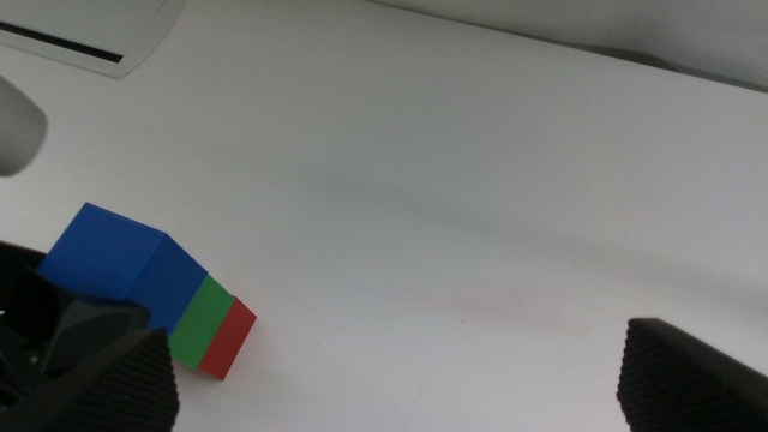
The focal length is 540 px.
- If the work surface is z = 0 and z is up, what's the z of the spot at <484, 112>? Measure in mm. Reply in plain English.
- Its height is 0 millimeters.
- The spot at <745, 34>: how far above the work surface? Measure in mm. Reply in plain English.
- It's 32 millimeters up.
